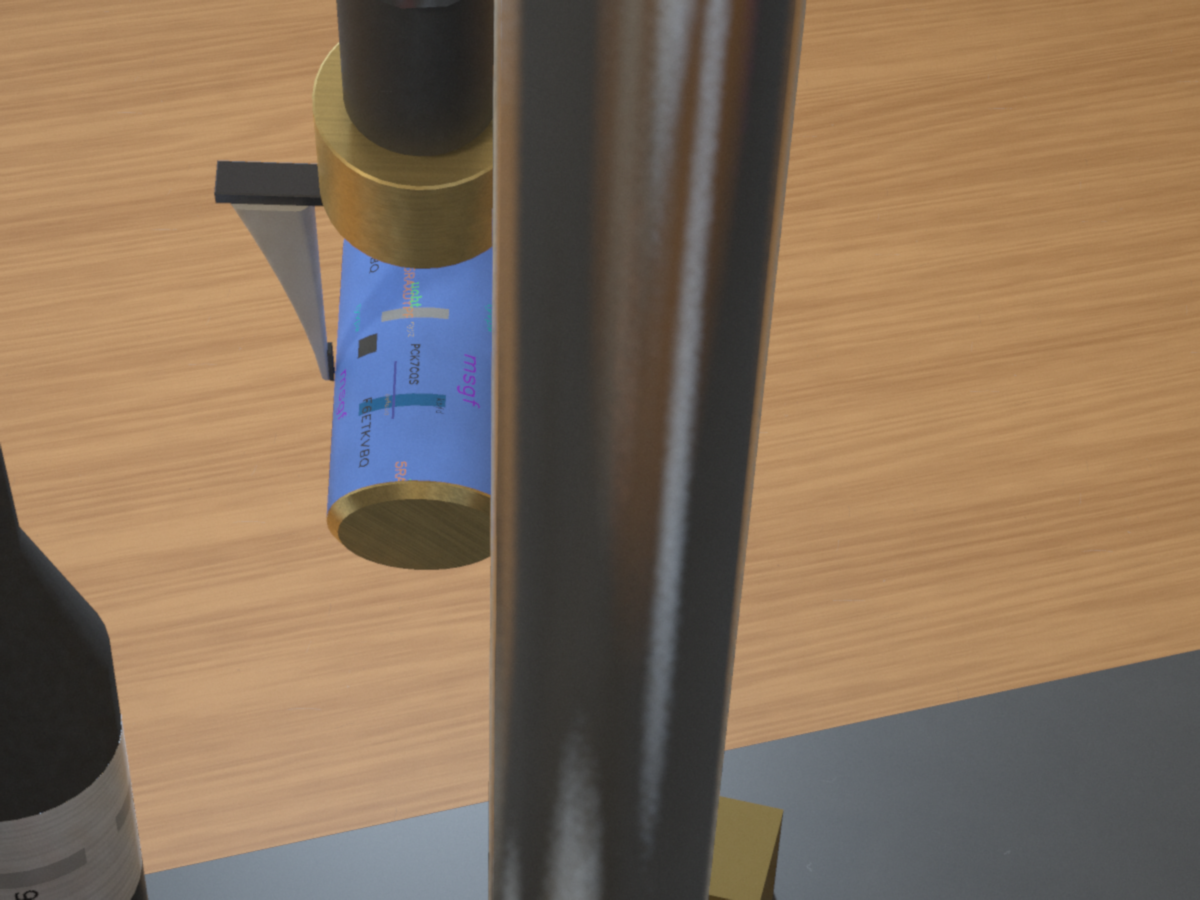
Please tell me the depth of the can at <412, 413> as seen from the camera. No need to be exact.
The depth of the can at <412, 413> is 787 mm.
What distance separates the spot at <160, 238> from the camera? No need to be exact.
The depth at the spot at <160, 238> is 2323 mm.
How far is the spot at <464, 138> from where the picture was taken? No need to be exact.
The camera sees the spot at <464, 138> at a depth of 664 mm.
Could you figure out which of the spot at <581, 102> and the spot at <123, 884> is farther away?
Comparing the spot at <123, 884> and the spot at <581, 102>, the more distant object is the spot at <123, 884>.
